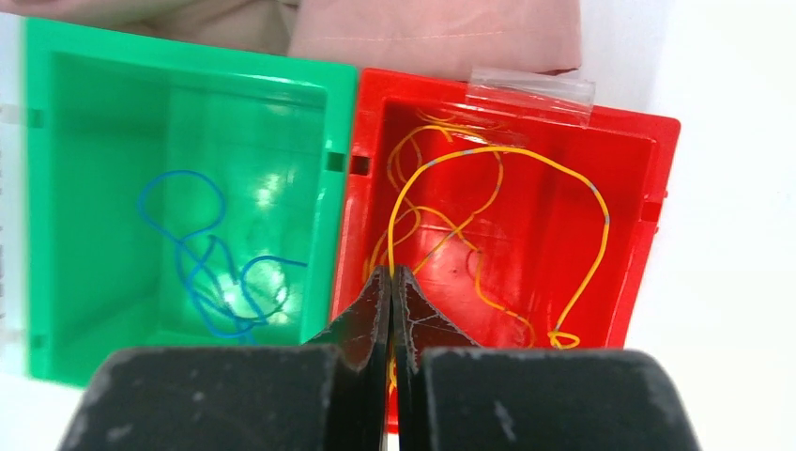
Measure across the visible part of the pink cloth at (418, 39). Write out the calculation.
Real span ≈ 12.3 cm
Endpoints: (293, 39), (579, 39)
Span in pixels = 579 − 293 = 286 px
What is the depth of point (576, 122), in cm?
14.6
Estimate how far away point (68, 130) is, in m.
0.157
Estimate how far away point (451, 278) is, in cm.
23.4
